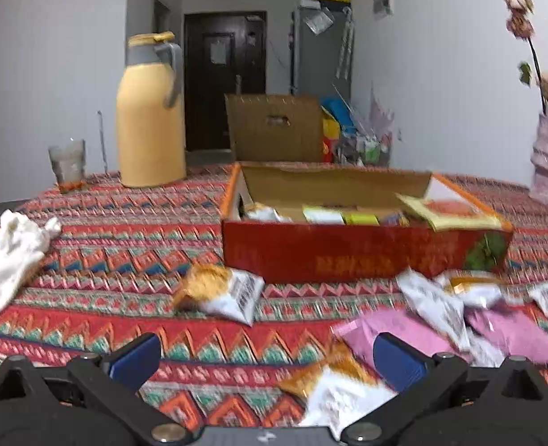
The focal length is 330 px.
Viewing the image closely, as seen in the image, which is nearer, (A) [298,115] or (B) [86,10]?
(A) [298,115]

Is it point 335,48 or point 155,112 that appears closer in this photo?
point 155,112

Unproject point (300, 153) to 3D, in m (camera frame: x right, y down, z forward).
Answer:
(0.107, -0.276, 1.314)

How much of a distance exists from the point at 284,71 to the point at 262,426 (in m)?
4.92

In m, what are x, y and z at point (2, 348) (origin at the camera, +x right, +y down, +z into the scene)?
(-0.240, 0.104, 0.205)

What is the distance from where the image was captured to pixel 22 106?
231.7 cm

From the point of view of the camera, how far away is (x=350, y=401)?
0.17 meters

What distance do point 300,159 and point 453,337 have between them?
1.15 meters

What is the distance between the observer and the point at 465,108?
1259mm

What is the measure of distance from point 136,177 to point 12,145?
2.97m

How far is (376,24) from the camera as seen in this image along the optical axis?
2176mm

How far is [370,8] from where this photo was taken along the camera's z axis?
2.25 metres

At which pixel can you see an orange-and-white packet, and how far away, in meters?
[335,390], 0.178 meters

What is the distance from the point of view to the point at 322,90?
2978 millimetres

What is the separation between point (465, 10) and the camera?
1.10 metres

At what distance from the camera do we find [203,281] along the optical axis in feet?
0.94

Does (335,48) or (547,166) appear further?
(335,48)

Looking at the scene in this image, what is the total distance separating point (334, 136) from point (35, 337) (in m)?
2.58
